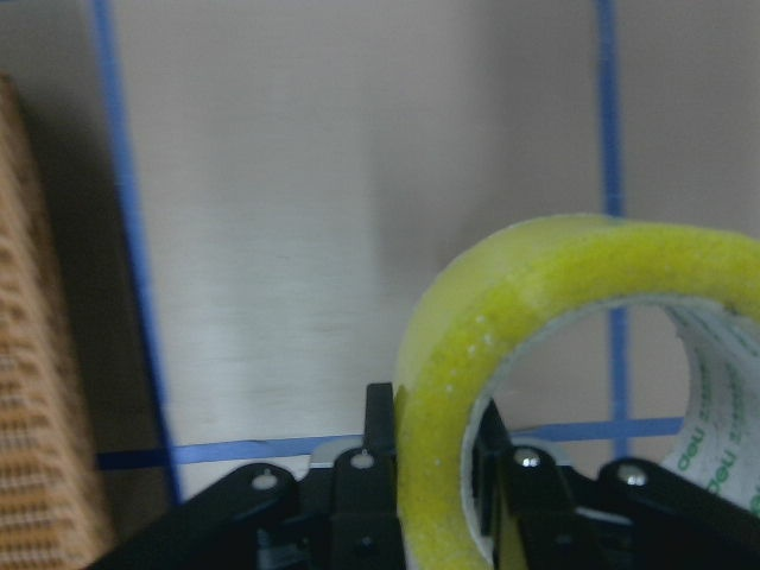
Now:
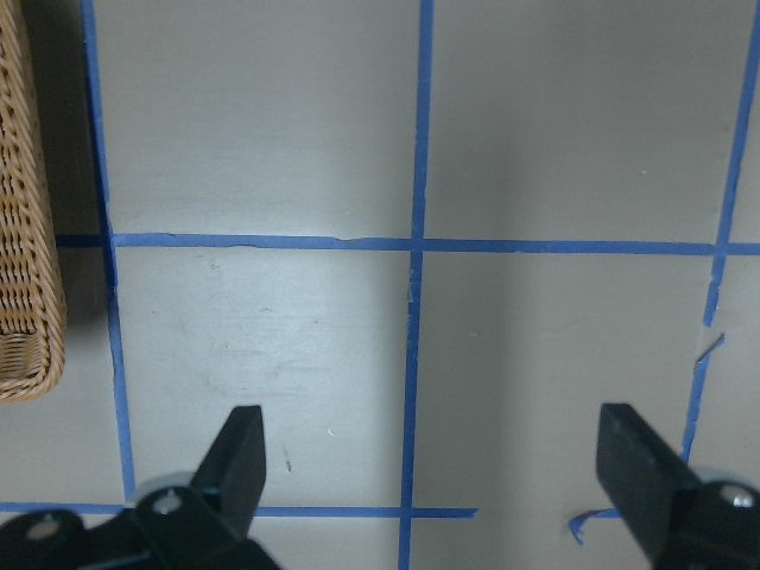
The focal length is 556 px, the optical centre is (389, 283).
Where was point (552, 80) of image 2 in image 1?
[739, 181]
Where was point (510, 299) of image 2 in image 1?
hidden
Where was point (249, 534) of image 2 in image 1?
on the gripper
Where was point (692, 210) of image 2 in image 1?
out of view
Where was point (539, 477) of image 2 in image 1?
out of view
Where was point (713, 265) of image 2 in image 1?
out of view
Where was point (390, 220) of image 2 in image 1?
[510, 399]
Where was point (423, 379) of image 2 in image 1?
out of view
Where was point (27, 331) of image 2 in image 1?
out of view
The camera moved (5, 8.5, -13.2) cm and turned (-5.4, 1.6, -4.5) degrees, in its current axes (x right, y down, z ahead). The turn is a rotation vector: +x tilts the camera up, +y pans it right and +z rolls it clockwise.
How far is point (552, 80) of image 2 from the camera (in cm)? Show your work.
In image 1: (739, 181)
Lens distortion: small
Without the rotation = (739, 181) rotated by (5.4, -1.6, 4.5) degrees = (733, 156)
Disparity in x = 733 - 552 = 181 px
Pixels from centre = 733 - 389 = 344 px
Depth = (focal length * move right - pixels from centre * move ahead) / disparity = (556 * 5 - 344 * (-13.2)) / 181 = (2780 - (-4540.8)) / 181 = 7320.8 / 181 = 40.4 cm
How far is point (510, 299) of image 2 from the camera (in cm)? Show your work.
In image 1: hidden, so can't triangulate
Depth: about 44.0 cm
